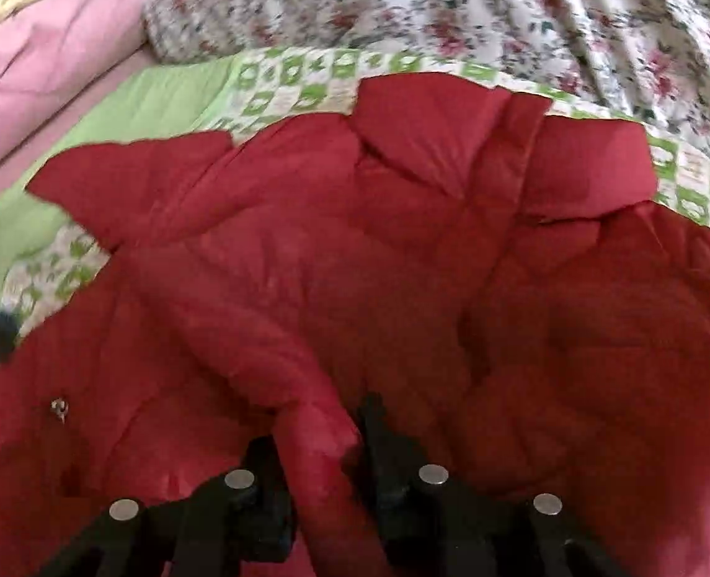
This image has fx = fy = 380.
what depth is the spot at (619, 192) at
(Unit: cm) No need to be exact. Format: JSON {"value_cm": 21}
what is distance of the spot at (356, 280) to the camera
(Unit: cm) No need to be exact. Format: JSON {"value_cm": 20}
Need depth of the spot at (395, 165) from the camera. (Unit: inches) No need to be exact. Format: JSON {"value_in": 11}
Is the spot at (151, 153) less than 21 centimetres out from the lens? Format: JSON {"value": false}
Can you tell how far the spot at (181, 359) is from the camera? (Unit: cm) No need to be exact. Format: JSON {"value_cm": 18}
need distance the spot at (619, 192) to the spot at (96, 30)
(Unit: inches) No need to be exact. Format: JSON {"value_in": 29}
